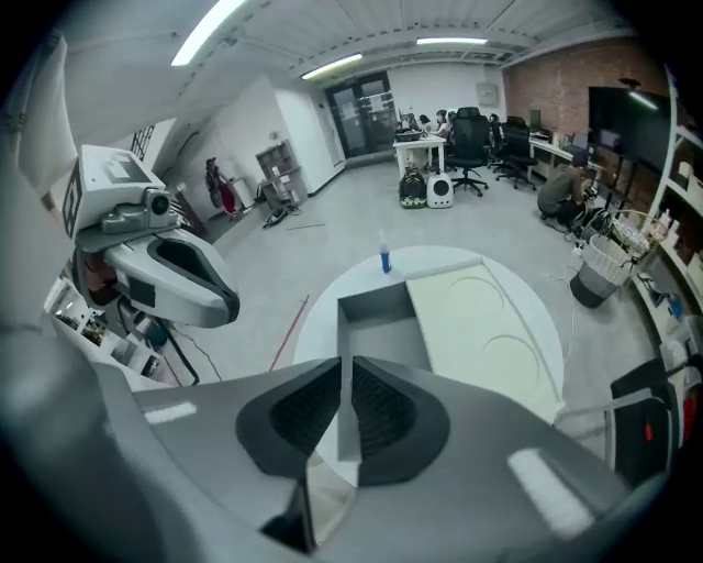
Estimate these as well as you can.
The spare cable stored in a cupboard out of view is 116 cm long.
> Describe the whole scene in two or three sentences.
A gripper with black pads reaches over a round white table in a workshop-like office, with a second robot gripper on the left. In the background there are desks with office chairs, people, and a brick wall with a large dark screen. Shelves and a basket stand on the right, near someone crouching on the floor.
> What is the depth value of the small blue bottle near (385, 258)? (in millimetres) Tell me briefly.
From the viewpoint of this photo, the small blue bottle near (385, 258) is 382 mm away.
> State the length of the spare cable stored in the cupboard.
116 cm
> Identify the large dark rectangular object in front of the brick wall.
A large screen
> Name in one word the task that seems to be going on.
Packing
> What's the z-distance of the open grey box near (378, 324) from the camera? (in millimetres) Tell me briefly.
Looking through the camera, the open grey box near (378, 324) is about 304 mm away.
